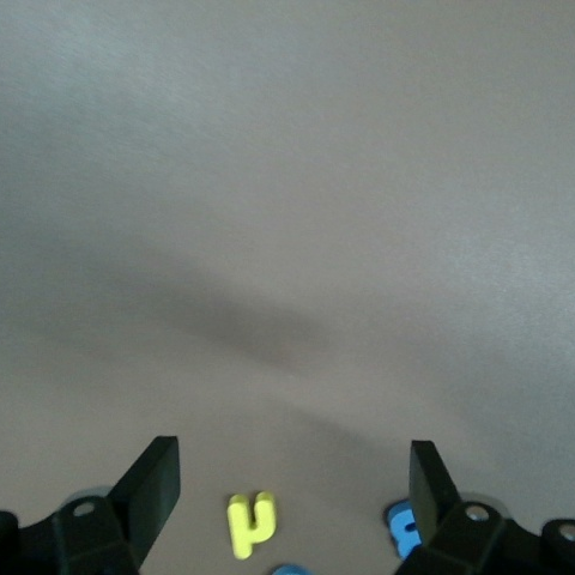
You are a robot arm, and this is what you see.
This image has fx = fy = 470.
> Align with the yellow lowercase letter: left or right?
Going by the photo, left.
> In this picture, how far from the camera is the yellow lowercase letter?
Approximately 0.251 metres.
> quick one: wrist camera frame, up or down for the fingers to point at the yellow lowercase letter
Direction: down.
